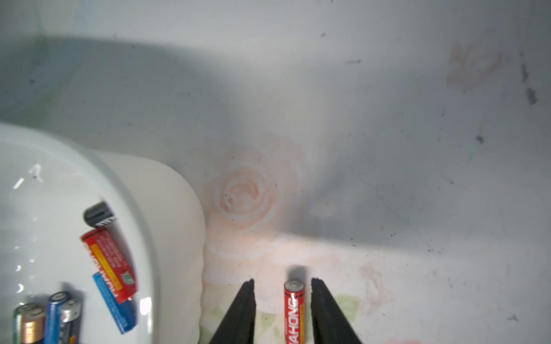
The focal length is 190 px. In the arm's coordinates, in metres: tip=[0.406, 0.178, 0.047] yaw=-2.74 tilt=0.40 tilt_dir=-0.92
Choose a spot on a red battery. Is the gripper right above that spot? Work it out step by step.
Red battery: pixel (293, 310)
Spot straight below the gripper: (282, 254)
Error right in the image ≈ 0.008 m
Error up in the image ≈ -0.027 m
Image right, in the arm's axes = (cos(yaw), sin(yaw)) = (cos(-2.74), sin(-2.74)) = (-0.920, -0.391)
Image up, in the arm's axes = (-sin(yaw), cos(yaw)) = (0.391, -0.920)
Move = error right × image right + error up × image up = 0.008 × (-0.920, -0.391) + (-0.027) × (0.391, -0.920) = (-0.018, 0.022) m
Target = tip + move = (0.406, 0.178) + (-0.018, 0.022) = (0.388, 0.200) m
Distance to move = √((-0.018)² + 0.022²) = 0.028 m
Lined up (within 0.02 m)? 0.028 ≥ 0.02, so no
